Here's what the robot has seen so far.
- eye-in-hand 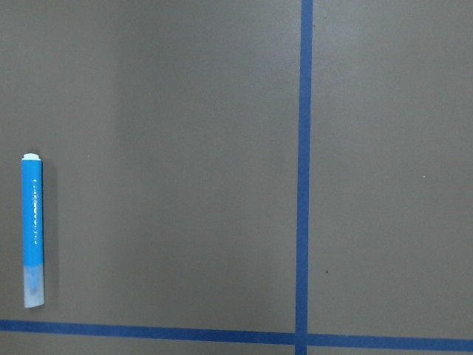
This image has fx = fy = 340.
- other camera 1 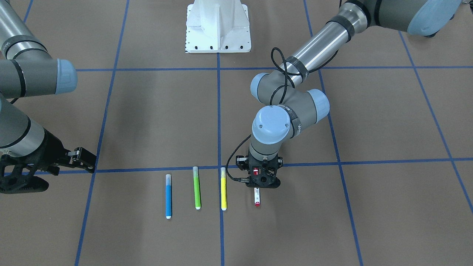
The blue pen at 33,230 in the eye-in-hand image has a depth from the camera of 29.8 centimeters.
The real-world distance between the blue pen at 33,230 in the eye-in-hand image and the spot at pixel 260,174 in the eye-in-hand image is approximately 20.5 centimeters.
